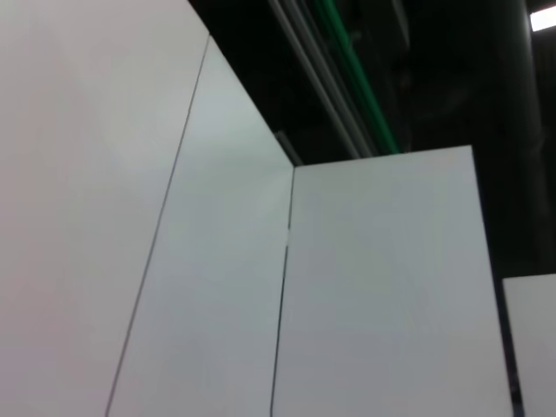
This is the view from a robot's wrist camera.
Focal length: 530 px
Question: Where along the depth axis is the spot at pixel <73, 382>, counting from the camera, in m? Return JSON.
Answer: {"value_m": 0.521}

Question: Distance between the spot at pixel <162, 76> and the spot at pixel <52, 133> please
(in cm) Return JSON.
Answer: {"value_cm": 25.0}

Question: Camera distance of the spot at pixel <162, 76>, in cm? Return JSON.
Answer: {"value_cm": 74.5}

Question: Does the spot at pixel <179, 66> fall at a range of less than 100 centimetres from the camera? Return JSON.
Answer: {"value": true}

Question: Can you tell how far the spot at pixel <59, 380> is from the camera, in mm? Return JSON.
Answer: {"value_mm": 505}

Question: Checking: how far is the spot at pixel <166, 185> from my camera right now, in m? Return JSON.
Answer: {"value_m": 0.723}

